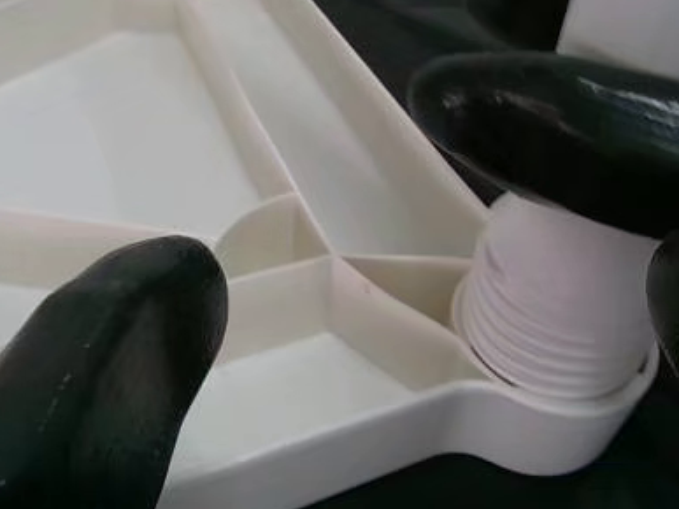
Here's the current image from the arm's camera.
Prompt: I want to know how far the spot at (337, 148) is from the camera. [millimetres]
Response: approximately 273 millimetres

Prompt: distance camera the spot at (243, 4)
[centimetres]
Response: approximately 35.4 centimetres

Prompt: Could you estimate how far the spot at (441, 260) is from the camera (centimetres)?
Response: approximately 19.3 centimetres

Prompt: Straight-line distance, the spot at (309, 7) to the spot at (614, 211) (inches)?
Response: approximately 8.8 inches

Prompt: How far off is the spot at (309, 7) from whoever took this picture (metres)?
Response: approximately 0.302 metres

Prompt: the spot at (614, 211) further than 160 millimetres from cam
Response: no

